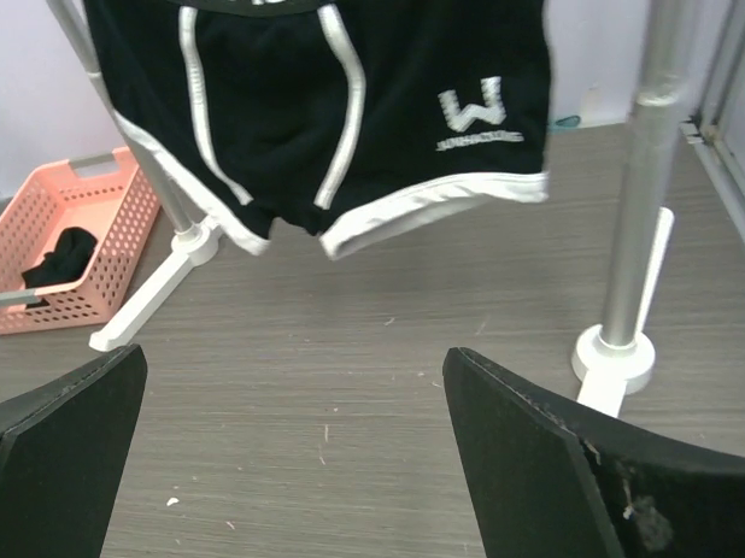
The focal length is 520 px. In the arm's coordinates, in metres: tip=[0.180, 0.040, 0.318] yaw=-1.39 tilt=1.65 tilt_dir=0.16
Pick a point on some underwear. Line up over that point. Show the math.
Underwear: at (338, 115)
Spot straight below the gripper: below the image
Offset right in the image ~ 0.016 m
Offset up in the image ~ 0.235 m
Image right, in the arm's axes = (cos(yaw), sin(yaw)) = (cos(-1.39), sin(-1.39)) = (0.180, -0.984)
Image up, in the arm's axes = (-sin(yaw), cos(yaw)) = (0.984, 0.180)
Move = offset right * image right + offset up * image up = 0.016 * (0.180, -0.984) + 0.235 * (0.984, 0.180) = (0.234, 0.027) m
Target = tip + move = (0.180, 0.040) + (0.234, 0.027) = (0.414, 0.067) m
Length of the move = sqrt(0.234**2 + 0.027**2) = 0.236 m
Lined up to begin with (within 0.02 m)? 0.236 >= 0.02, so no
